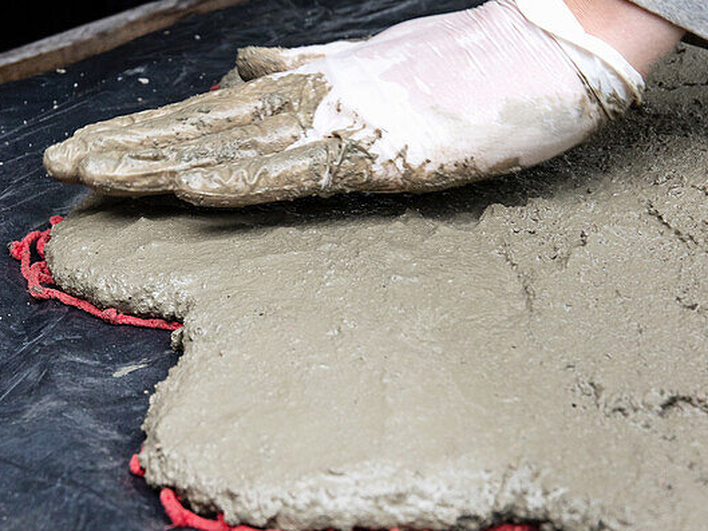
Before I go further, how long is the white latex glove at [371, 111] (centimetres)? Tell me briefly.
I make the white latex glove at [371, 111] about 21.0 cm.
